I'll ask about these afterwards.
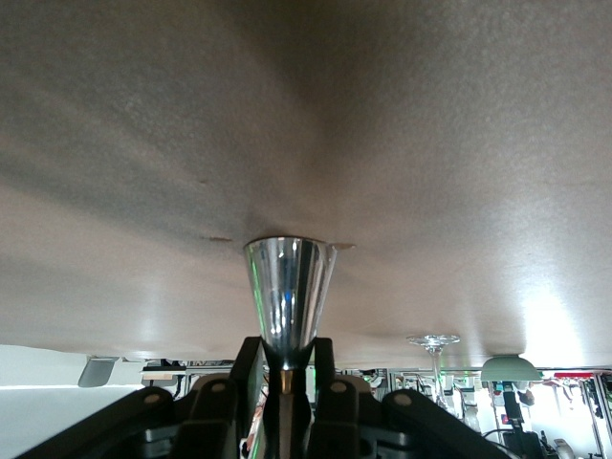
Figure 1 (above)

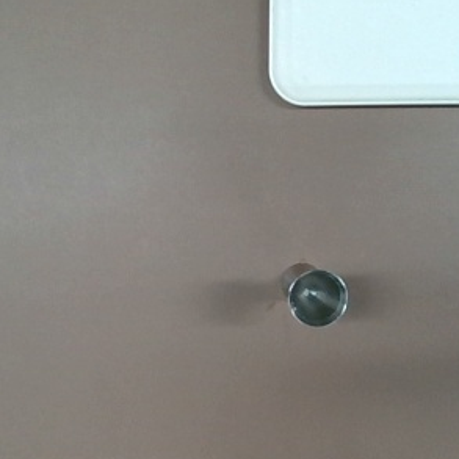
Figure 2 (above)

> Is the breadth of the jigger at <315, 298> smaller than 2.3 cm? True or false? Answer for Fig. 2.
False
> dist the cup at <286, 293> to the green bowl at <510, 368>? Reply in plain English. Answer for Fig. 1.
distance from the cup at <286, 293> to the green bowl at <510, 368> is roughly 91.3 cm
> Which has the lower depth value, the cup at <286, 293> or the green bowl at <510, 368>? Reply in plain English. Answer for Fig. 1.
Of the cup at <286, 293> and the green bowl at <510, 368>, nearest the camera position is the cup.
